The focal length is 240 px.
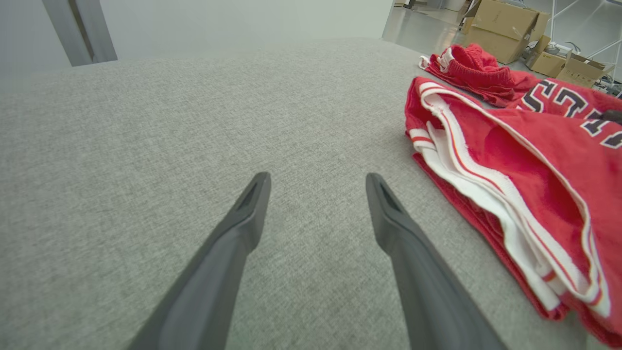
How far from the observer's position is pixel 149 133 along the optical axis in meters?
0.146

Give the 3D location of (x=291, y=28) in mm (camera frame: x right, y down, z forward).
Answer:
(-60, -409, 693)

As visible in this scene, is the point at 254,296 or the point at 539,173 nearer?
the point at 254,296

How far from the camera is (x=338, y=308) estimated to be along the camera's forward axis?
9.9 cm

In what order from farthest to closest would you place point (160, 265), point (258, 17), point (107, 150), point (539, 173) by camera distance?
point (258, 17) → point (539, 173) → point (107, 150) → point (160, 265)

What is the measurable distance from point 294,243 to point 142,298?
6.4 cm

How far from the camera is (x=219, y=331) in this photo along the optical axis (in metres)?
0.062

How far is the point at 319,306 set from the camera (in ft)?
0.323

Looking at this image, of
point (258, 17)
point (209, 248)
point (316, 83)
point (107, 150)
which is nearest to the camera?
point (209, 248)

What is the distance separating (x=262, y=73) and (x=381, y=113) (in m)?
0.127

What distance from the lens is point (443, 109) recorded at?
17.1 centimetres

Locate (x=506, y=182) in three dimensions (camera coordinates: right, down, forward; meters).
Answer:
(0.131, 0.011, 0.155)

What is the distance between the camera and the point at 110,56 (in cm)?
45.6

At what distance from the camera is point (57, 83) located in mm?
173

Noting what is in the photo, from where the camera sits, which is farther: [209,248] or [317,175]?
[317,175]

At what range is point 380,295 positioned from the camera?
0.107m

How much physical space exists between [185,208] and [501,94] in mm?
371

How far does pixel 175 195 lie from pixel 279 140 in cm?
7.4

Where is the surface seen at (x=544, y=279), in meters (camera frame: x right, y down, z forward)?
(0.130, 0.064, 0.125)

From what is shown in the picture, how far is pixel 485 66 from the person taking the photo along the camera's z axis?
1.068 ft

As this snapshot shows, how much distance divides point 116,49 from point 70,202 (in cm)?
51.5

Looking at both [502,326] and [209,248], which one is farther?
[502,326]

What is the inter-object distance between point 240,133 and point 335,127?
2.94 inches
